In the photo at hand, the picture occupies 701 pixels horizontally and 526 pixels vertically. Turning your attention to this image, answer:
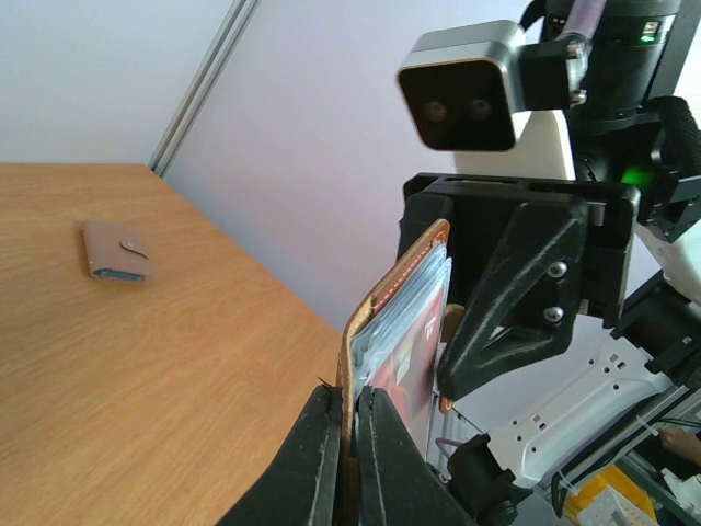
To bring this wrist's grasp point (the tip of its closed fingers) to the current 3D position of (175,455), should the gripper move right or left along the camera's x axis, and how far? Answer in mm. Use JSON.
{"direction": "left", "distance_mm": 170}

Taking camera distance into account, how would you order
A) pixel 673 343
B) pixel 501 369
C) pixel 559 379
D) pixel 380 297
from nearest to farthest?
pixel 380 297 < pixel 501 369 < pixel 673 343 < pixel 559 379

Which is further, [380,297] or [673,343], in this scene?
[673,343]

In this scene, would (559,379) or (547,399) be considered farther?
(559,379)

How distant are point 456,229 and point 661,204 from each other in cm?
13.8

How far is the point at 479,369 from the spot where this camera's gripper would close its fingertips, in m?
0.072

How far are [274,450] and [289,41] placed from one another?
2.238 feet

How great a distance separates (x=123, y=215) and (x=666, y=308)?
2.425 feet

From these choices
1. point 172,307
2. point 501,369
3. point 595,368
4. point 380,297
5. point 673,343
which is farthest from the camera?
point 172,307

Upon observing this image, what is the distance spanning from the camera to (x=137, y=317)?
53.2cm

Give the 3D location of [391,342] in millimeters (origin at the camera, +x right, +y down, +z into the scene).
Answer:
(12, 22, 113)

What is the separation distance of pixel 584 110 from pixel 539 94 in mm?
77

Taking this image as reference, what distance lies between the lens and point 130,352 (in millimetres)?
486

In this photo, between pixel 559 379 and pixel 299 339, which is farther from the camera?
pixel 559 379

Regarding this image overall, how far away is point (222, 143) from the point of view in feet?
2.798

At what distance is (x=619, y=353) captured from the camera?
17.53 inches

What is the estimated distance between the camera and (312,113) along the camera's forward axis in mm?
794

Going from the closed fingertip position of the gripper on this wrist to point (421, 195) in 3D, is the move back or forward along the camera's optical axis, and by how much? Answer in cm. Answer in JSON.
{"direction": "forward", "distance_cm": 9.8}

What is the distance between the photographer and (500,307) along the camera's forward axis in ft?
0.482

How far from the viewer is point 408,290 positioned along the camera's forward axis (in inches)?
4.70

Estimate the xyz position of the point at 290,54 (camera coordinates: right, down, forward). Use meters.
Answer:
(-0.103, -0.377, 0.782)

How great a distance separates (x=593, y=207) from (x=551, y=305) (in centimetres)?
4.2

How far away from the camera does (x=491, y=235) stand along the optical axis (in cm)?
17.9

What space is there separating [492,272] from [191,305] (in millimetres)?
541

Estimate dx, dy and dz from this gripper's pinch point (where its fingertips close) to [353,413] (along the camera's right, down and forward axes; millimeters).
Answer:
(1, -5, -14)

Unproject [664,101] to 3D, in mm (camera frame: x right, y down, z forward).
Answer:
(163, -82, 219)

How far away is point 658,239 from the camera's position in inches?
10.69
